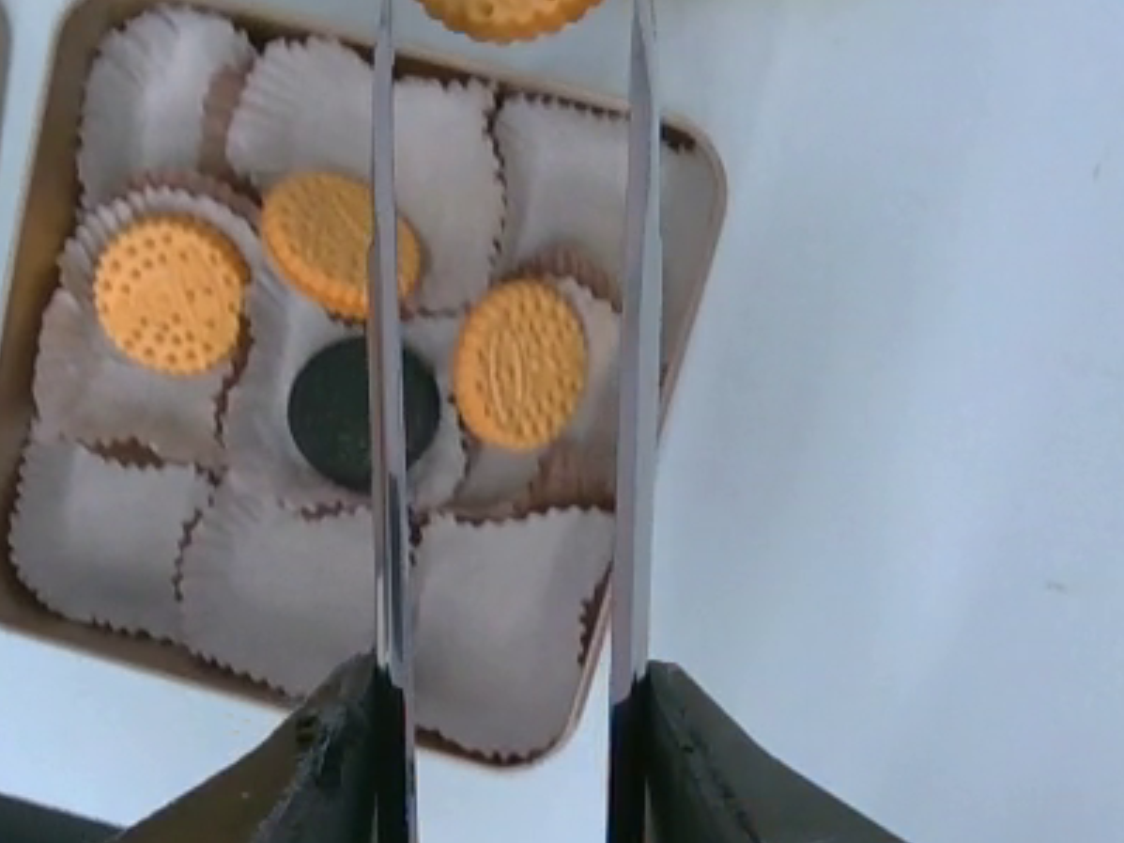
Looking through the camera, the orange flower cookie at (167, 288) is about 13.2 in away.
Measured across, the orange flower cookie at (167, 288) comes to 1.8 in.
